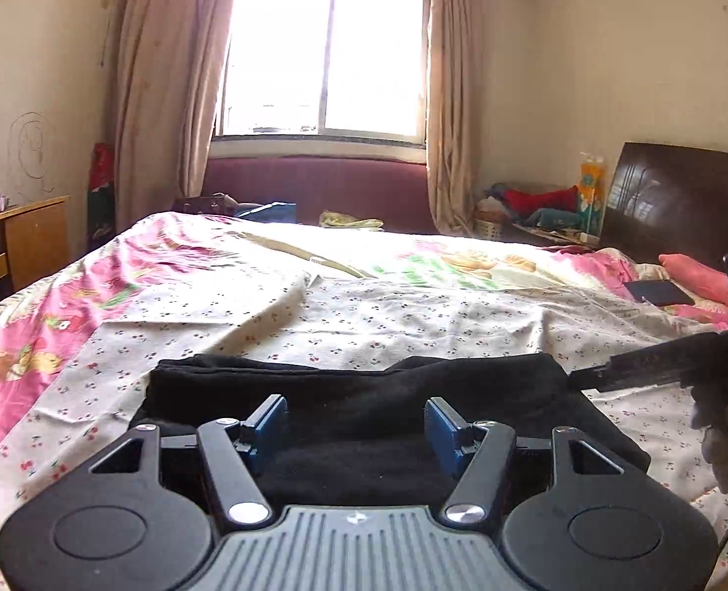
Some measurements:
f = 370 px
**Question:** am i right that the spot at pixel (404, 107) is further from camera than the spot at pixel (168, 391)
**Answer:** Yes

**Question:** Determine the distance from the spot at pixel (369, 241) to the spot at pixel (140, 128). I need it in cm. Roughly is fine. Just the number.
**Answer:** 177

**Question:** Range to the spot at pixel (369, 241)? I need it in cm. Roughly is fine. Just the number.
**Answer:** 106

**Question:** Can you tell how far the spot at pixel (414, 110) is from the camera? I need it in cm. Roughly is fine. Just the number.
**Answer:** 230

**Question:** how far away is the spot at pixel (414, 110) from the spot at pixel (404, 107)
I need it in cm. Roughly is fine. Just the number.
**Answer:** 7

